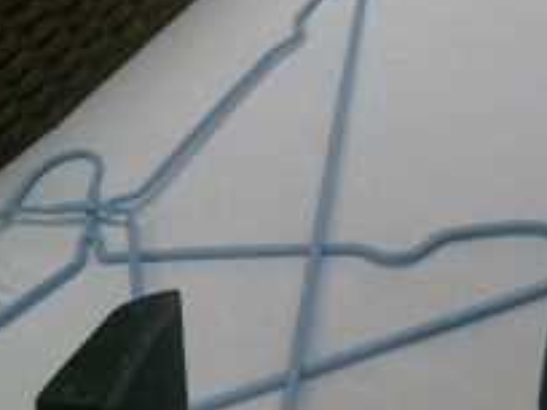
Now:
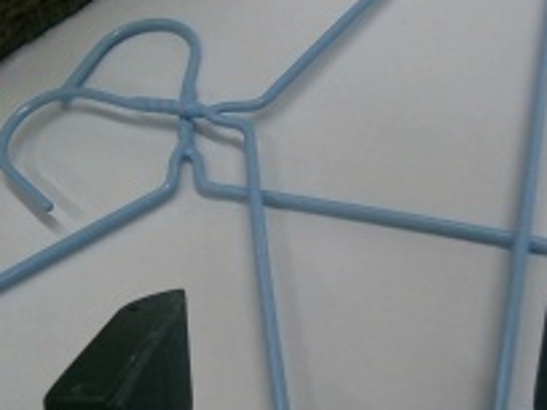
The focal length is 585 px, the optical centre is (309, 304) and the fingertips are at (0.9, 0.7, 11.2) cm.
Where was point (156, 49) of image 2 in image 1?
[72, 171]
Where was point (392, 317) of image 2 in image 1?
[230, 317]
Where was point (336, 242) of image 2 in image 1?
[193, 276]
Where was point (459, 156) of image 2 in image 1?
[279, 201]
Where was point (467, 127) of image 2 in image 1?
[286, 181]
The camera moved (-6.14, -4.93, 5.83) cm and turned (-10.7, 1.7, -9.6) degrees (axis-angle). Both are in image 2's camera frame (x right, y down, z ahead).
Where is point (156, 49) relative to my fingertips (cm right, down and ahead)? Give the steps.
In image 1: (72, 171)
Lens distortion: small
Without the rotation = (72, 171) rotated by (10.7, -1.7, 9.6) degrees = (71, 4)
Shift in x = 71 − 156 = -85 px
Pixels from centre = 71 − 309 = -238 px
Depth = (focal length × move right − pixels from centre × move ahead) / shift = (585 × (-6.14) − (-238) × 5.83) / (-85) = (-3591.9 − (-1387.54)) / (-85) = -2204.36 / (-85) = 25.9 cm
Right of the camera = (x − centre x) × depth / focal length = (156 − 309) × 25.9 / 585 = -6.8 cm
Down from the camera = (y − centre y) × depth / focal length = (49 − 304) × 25.9 / 585 = -11.3 cm
Offset = (right, down, depth) − fingertips = (-6.8, -11.3, 25.9) − (0.9, 0.7, 11.2) = (-7.7, -12.0, 14.7) cm
Between the fingers? no
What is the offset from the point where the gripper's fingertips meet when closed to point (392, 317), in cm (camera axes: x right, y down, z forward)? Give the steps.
In image 1: (230, 317)
Lens distortion: small
Without the rotation = (230, 317) rotated by (10.7, -1.7, 9.6) degrees = (219, 192)
Shift in x = 219 − 392 = -173 px
Pixels from centre = 219 − 309 = -90 px
Depth = (focal length × move right − pixels from centre × move ahead) / shift = (585 × (-6.14) − (-90) × 5.83) / (-173) = (-3591.9 − (-524.7)) / (-173) = -3067.2 / (-173) = 17.7 cm
Right of the camera = (x − centre x) × depth / focal length = (392 − 309) × 17.7 / 585 = 2.5 cm
Down from the camera = (y − centre y) × depth / focal length = (317 − 304) × 17.7 / 585 = 0.4 cm
Offset = (right, down, depth) − fingertips = (2.5, 0.4, 17.7) − (0.9, 0.7, 11.2) = (1.6, -0.3, 6.5) cm
Between the fingers? no
